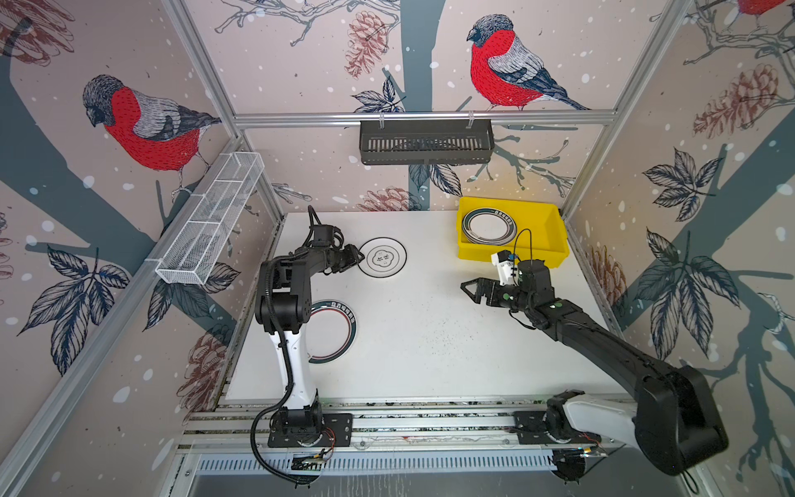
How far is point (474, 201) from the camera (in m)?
1.206
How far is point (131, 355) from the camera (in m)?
0.627
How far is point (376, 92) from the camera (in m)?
0.940
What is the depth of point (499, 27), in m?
0.813
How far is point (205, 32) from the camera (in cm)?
79.6
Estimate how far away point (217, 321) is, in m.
0.899
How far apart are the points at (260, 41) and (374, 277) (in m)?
0.763
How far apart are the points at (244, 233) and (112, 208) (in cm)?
45.4
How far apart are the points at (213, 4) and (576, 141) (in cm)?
114.6
